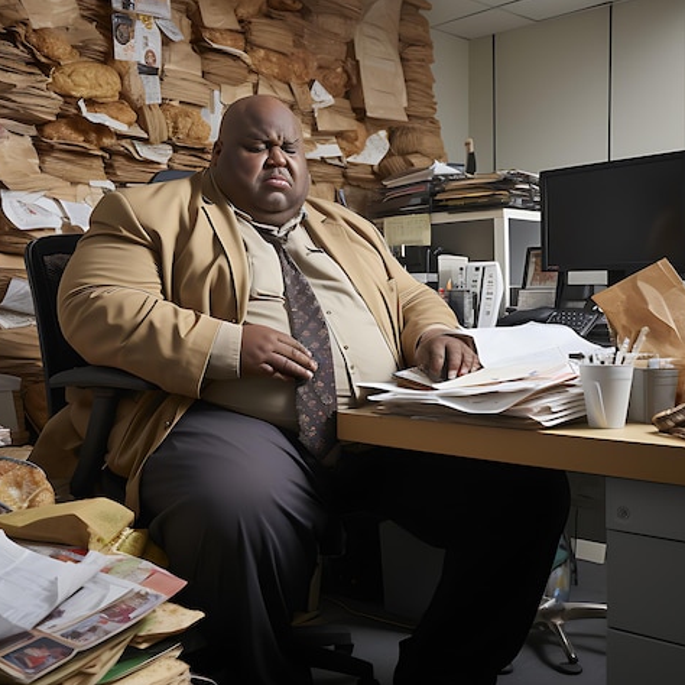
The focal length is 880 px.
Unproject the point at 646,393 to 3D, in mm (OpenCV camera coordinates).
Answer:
(420, 71, 1213)

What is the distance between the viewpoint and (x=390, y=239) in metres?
3.67

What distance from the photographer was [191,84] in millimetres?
3115

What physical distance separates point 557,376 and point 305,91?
2597 millimetres

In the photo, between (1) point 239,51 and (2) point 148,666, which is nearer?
(2) point 148,666

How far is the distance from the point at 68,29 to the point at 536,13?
7.77 ft

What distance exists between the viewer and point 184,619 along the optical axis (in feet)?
3.13

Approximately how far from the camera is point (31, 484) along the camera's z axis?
1.44 metres

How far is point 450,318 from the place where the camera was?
1.85 meters

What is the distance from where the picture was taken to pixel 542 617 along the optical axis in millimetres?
2191

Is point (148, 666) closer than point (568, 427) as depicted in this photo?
Yes

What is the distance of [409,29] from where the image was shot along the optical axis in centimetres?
389

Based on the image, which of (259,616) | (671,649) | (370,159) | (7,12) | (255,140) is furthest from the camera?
(370,159)

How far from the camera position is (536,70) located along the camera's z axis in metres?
4.32

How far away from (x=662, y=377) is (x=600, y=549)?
180 cm

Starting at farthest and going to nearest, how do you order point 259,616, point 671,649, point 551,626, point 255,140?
point 551,626, point 255,140, point 259,616, point 671,649

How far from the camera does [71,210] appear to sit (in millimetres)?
2749

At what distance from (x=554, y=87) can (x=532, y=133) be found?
0.78 feet

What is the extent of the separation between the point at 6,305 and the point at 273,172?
1.20 meters

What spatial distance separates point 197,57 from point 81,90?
1.84ft

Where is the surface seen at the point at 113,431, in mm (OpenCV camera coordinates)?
(-423, 164, 1623)

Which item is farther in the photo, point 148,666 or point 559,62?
point 559,62

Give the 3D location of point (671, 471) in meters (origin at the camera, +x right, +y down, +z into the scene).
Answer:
(0.39, 0.15, 1.03)
